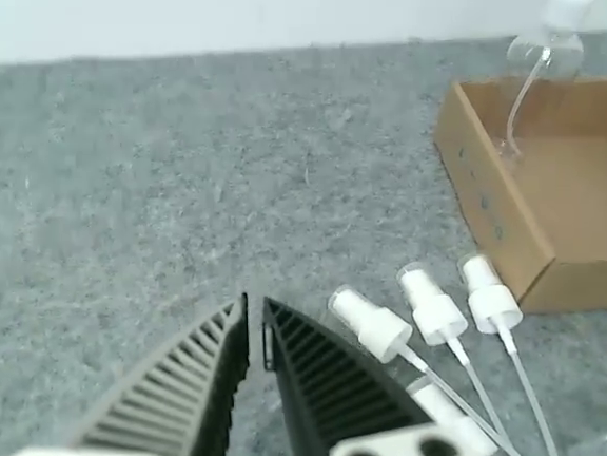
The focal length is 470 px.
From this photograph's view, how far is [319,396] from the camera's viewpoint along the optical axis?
9.4 cm

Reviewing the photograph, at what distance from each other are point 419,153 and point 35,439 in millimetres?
317

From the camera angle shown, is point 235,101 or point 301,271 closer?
point 301,271

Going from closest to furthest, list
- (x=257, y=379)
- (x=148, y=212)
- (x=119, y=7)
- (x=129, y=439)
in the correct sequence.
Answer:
(x=129, y=439)
(x=257, y=379)
(x=148, y=212)
(x=119, y=7)

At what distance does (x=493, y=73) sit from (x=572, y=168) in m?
0.127

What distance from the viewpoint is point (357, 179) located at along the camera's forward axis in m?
0.362

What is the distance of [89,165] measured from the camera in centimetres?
36.2

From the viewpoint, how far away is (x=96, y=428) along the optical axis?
0.267 ft

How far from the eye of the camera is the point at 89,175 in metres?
0.354

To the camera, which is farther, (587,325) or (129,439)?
(587,325)

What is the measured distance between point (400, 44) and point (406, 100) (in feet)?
0.292

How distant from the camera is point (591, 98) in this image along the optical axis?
377 millimetres

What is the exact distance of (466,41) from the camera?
1.596ft

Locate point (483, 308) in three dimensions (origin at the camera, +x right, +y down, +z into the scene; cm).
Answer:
(10.3, 4.6, 27.5)

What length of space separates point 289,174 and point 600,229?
0.227 metres

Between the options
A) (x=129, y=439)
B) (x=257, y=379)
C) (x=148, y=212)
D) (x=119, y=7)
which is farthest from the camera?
(x=119, y=7)

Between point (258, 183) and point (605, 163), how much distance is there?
0.280m

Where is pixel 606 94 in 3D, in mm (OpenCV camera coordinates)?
(237, -104, 375)

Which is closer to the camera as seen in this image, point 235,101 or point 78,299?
point 78,299

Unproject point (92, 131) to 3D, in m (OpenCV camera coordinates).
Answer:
(-0.172, -0.078, 0.387)

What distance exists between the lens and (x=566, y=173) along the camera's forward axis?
37.9 cm

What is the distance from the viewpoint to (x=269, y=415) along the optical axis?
24.4 cm

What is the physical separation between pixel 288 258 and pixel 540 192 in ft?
0.667
